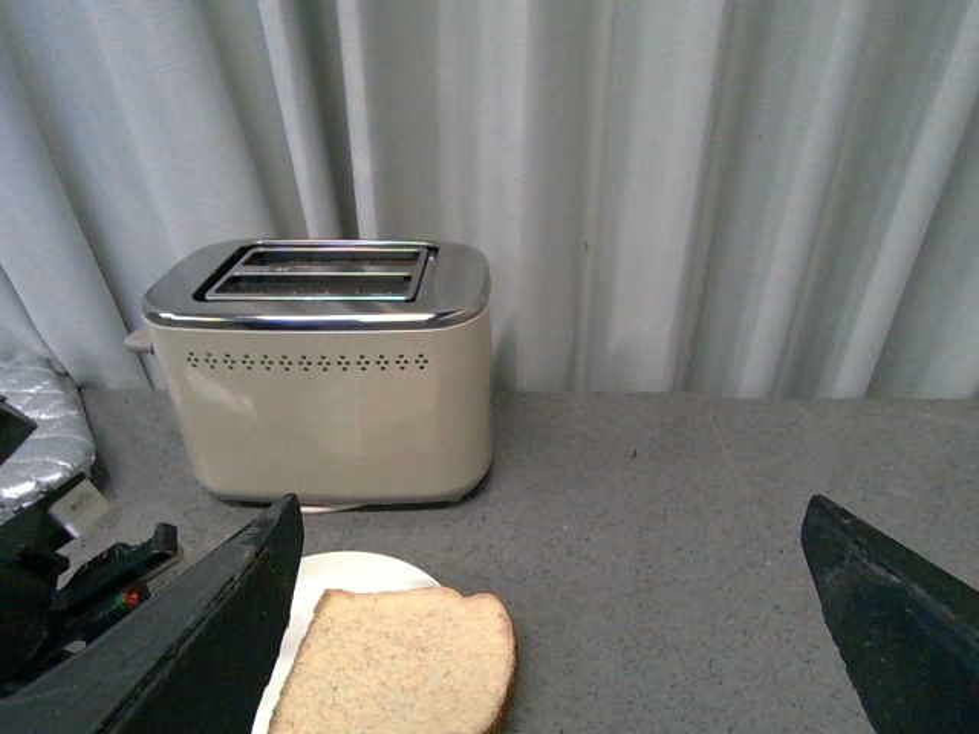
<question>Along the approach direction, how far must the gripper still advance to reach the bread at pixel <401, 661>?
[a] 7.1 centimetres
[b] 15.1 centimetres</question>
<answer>[b]</answer>
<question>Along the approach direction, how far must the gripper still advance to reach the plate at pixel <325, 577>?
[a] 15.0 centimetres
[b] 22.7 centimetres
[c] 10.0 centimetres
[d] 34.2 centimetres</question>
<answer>[b]</answer>
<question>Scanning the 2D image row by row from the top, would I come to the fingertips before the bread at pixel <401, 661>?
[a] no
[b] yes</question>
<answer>[b]</answer>
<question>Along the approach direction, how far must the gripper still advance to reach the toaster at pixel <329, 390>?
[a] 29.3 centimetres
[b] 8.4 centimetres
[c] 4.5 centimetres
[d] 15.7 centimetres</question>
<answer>[a]</answer>
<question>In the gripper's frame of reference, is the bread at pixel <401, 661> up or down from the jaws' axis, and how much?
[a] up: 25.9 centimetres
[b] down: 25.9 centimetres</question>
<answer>[b]</answer>
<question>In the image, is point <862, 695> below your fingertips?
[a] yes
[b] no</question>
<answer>[a]</answer>
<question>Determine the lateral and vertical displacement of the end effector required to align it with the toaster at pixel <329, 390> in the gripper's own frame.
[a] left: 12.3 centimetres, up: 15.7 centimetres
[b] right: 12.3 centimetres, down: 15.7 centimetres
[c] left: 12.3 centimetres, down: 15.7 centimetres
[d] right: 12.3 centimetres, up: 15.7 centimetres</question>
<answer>[c]</answer>
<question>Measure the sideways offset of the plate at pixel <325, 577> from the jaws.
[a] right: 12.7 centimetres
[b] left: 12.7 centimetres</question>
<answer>[b]</answer>
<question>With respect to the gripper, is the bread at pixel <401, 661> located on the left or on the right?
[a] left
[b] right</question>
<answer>[a]</answer>
